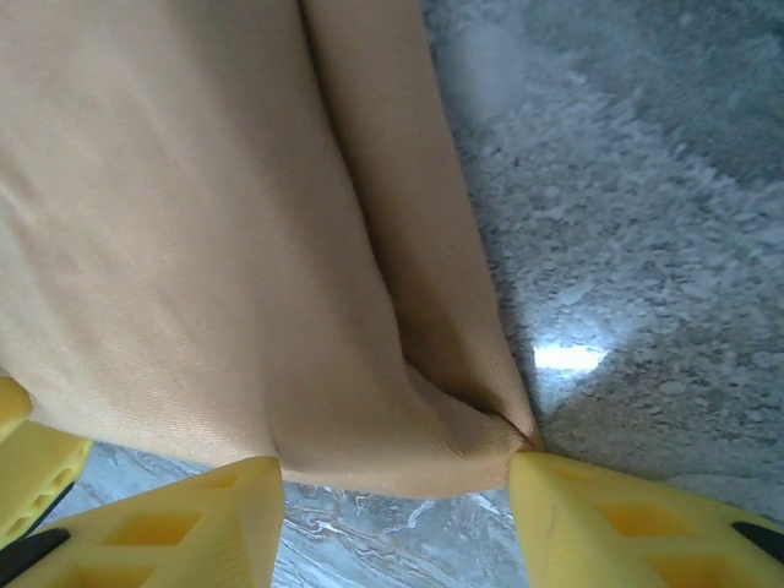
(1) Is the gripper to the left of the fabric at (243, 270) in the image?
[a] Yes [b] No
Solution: [b] No
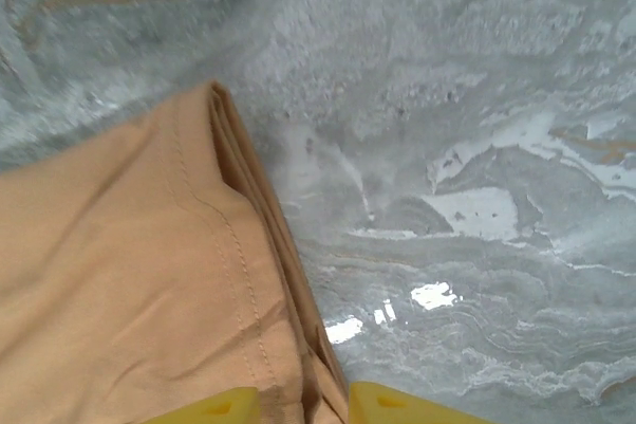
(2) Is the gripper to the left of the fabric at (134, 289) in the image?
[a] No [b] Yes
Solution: [a] No
